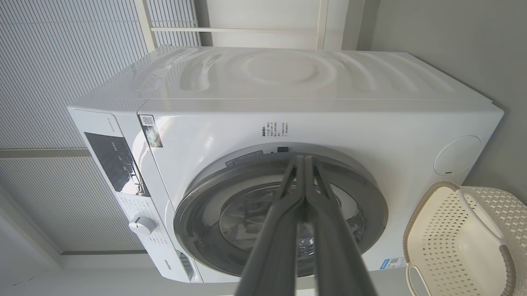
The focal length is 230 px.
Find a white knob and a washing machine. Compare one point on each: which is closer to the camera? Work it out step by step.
White knob: at (141, 225), depth ≈ 55.0 cm
Washing machine: at (196, 124), depth ≈ 41.3 cm
Depths: 41.3 < 55.0
Closer to the camera: washing machine
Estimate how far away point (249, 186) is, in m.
0.461
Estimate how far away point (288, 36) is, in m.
1.253
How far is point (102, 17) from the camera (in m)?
1.173
